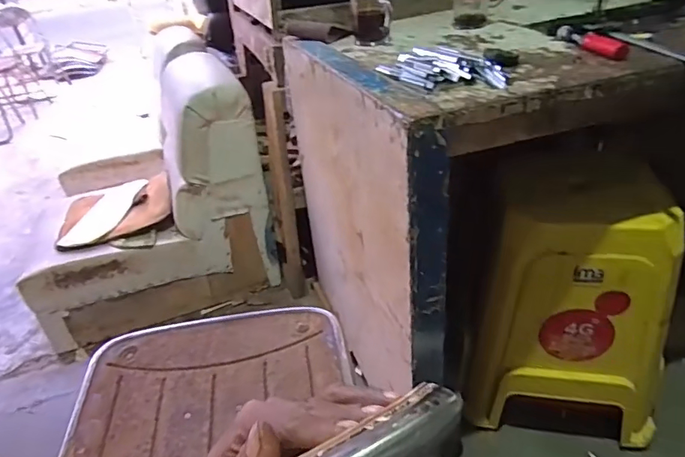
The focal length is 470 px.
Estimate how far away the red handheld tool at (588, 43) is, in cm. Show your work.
Edge pixels: (557, 30), (628, 54)
True size parallel to the image plane ≈ 10.9 cm
Size in the image = √((628 - 557)² + (54 - 30)²) = 75 px
Distance from the camera = focal length · true size / size in the image = 470 · 10.9 / 75 = 68.3 cm
